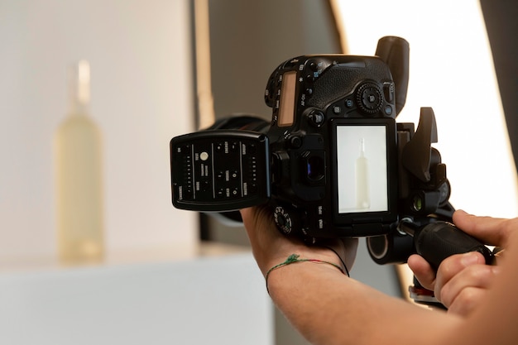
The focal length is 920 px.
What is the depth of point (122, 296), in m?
1.25
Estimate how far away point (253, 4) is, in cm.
147.3
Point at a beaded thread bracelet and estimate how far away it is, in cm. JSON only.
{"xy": [297, 260], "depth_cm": 77.1}
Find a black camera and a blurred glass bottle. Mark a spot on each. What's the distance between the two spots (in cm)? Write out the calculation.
Black camera: pixel (322, 153), depth ~ 78.3 cm
Blurred glass bottle: pixel (79, 174), depth ~ 132.6 cm
Offset in the image plane ~ 31.1 cm
Depth offset = 132.6 - 78.3 = 54.3 cm
Total distance = sqrt(offset in the image plane**2 + depth offset**2) = sqrt(31.1**2 + 54.3**2) = 62.6 cm
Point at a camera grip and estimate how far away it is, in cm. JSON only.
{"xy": [446, 243], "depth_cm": 72.5}
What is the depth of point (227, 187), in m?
0.79
